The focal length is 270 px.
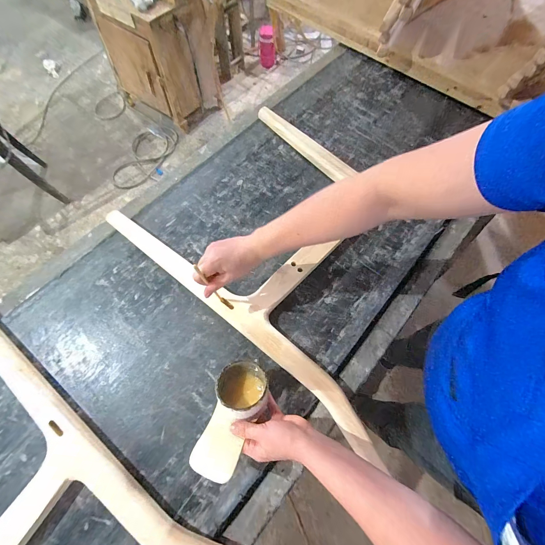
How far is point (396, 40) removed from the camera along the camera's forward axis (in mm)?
763

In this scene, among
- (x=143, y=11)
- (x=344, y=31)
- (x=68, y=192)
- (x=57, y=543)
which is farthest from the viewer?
(x=68, y=192)

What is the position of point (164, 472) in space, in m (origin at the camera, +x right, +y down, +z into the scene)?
(-0.186, 0.343, 0.472)

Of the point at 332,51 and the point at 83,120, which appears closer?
the point at 332,51

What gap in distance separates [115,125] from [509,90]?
76.75 inches

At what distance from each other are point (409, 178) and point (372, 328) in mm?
339

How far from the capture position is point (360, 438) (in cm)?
45.9

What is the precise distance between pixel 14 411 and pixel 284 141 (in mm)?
841

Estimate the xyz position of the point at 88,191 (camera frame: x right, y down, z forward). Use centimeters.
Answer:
(-103.2, -45.4, 153.9)

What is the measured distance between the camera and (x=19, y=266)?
1.370 meters

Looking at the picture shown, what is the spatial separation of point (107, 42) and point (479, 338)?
6.714ft

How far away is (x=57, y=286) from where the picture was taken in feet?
1.954

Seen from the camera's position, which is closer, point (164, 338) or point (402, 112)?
point (164, 338)

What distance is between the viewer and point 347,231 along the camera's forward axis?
1.257 feet

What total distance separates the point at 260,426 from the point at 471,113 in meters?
1.007

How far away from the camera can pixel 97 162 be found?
1.583 meters

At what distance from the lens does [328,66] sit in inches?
34.80

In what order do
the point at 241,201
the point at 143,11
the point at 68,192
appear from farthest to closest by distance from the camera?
1. the point at 68,192
2. the point at 143,11
3. the point at 241,201

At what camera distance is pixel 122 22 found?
4.194ft

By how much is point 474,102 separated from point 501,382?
0.924m

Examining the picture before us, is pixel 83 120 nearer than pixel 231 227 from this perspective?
No

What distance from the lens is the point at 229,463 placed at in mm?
400

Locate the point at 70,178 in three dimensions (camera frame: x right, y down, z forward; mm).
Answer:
(-1152, -539, 1565)
